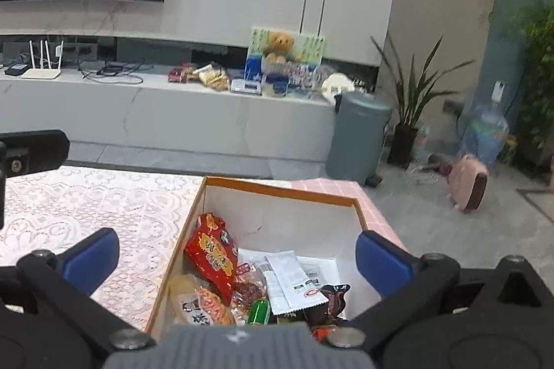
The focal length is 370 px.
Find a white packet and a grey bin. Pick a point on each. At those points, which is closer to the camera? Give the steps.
White packet: pixel (291, 278), depth ≈ 42.0 cm
Grey bin: pixel (358, 132), depth ≈ 153.8 cm
Comparison: 42.0 < 153.8
Closer to the camera: white packet
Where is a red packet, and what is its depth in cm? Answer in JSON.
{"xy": [212, 253], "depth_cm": 42.6}
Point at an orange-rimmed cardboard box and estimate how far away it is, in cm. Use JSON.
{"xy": [284, 194], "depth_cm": 48.3}
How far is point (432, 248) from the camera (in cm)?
122.4
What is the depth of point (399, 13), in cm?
177.4
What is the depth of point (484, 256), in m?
1.165
